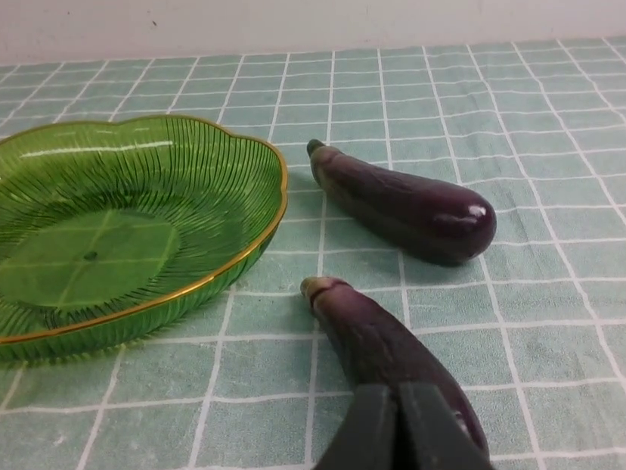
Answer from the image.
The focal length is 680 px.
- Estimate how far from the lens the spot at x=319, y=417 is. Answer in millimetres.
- 310 millimetres
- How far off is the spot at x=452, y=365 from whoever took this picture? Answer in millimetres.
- 331 millimetres
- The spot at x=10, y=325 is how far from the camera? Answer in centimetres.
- 38.6 centimetres
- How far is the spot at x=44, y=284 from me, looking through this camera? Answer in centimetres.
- 41.9 centimetres
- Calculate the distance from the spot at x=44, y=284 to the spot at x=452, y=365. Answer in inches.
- 9.6 inches
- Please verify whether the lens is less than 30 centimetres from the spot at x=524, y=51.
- no
